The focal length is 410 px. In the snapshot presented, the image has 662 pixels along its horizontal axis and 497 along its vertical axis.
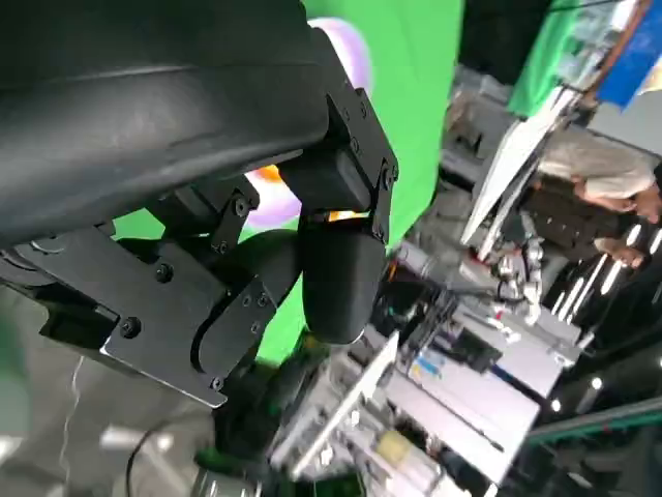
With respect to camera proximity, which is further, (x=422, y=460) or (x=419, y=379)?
(x=419, y=379)

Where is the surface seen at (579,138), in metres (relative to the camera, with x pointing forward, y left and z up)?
(2.463, -1.483, 0.685)

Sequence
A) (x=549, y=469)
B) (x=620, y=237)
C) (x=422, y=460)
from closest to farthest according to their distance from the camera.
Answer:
1. (x=422, y=460)
2. (x=620, y=237)
3. (x=549, y=469)

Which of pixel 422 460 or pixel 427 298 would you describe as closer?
pixel 422 460

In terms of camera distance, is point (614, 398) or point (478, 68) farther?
point (614, 398)

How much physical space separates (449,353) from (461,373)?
185 mm

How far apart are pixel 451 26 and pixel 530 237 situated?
1990 millimetres

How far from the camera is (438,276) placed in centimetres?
267.9

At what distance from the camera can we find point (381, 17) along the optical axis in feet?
1.368

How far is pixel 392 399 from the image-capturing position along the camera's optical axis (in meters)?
3.079

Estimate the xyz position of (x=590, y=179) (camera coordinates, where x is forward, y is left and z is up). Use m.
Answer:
(2.376, -1.491, 0.416)

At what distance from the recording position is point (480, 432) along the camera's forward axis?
289.9 cm

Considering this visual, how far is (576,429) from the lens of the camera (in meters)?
3.511

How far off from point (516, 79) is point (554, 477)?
3.817 meters

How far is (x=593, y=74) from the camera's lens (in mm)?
958

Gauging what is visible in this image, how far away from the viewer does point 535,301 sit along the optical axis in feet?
7.080

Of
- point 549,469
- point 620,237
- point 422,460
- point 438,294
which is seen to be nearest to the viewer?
point 422,460

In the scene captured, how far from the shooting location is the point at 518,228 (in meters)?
2.538

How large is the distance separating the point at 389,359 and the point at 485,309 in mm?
951

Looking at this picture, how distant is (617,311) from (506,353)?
171.8 cm

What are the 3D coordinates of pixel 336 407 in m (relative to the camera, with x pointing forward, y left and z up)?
(1.561, 0.000, -0.606)

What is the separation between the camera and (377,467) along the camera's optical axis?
174.5 cm

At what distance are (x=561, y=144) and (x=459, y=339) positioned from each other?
4.754 feet
